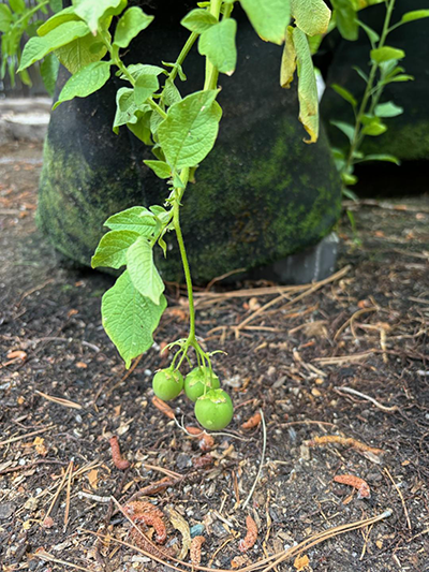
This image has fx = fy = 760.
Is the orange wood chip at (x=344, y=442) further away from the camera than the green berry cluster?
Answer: yes
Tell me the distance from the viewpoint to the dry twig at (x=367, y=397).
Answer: 53.4 centimetres
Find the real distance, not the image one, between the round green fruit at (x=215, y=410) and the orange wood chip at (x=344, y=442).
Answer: 13.2 centimetres
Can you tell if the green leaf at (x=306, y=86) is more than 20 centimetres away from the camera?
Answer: yes
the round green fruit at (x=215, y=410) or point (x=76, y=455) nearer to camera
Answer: the round green fruit at (x=215, y=410)
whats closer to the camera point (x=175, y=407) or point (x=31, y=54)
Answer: point (x=31, y=54)
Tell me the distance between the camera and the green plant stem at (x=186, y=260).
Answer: 38.2 centimetres
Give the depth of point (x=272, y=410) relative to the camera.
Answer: 52.5 centimetres
